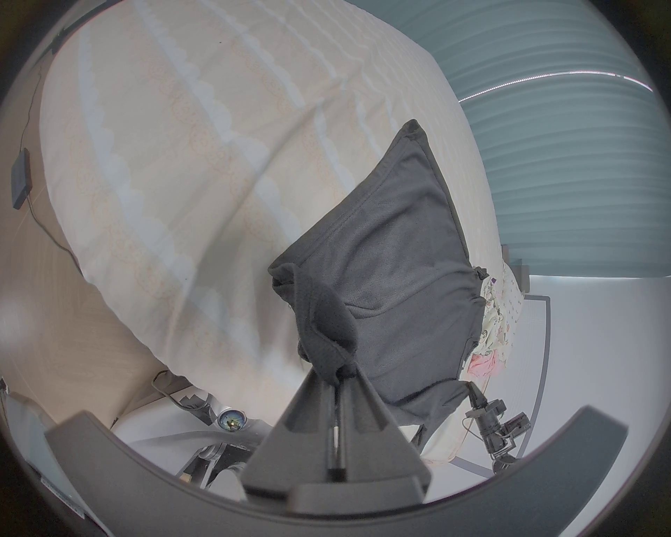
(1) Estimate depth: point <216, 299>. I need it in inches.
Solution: 3.9 in from the camera.
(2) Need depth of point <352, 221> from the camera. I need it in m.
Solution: I'd say 0.157 m.
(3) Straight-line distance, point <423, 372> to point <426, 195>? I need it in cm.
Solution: Roughly 28.2 cm in a straight line.
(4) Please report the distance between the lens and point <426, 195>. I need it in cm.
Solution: Estimated at 24.0 cm.
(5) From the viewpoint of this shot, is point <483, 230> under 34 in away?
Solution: Yes.
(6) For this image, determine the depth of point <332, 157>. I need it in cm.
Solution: 14.9 cm or so.
